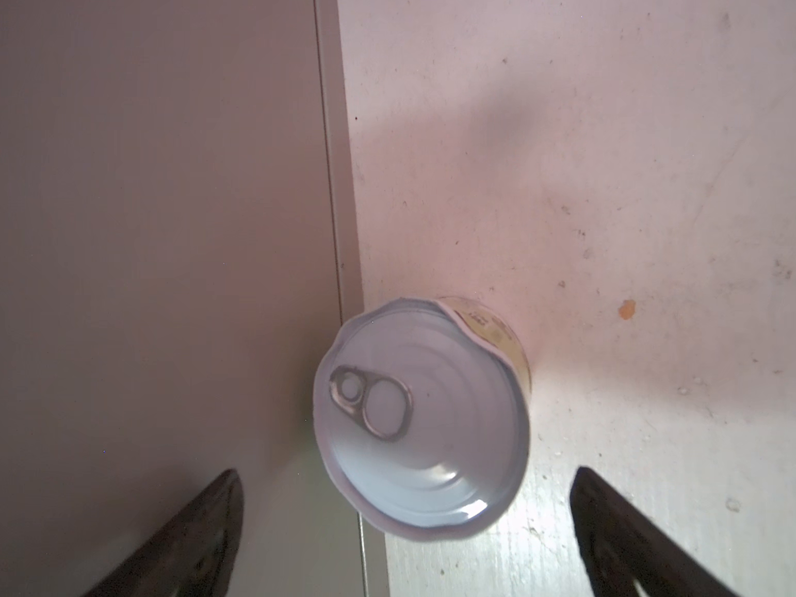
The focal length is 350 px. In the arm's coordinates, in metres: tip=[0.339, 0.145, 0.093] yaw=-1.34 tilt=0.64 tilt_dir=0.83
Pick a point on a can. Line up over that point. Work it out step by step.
Can: pixel (422, 377)
Where the gripper would land: (422, 456)
Offset right in the image: about 0.001 m
Offset up in the image: about 0.025 m
Image right, in the arm's axes = (cos(yaw), sin(yaw)) = (cos(-1.34), sin(-1.34)) = (0.229, -0.973)
Image up, in the arm's axes = (-sin(yaw), cos(yaw)) = (0.973, 0.229)
Move = offset right * image right + offset up * image up = 0.001 * (0.229, -0.973) + 0.025 * (0.973, 0.229) = (0.025, 0.005) m
Target = tip + move = (0.339, 0.145) + (0.025, 0.005) = (0.364, 0.150) m
Length of the move = sqrt(0.025^2 + 0.005^2) = 0.025 m
Lined up before moving (within 0.02 m)? 0.025 >= 0.02, so no
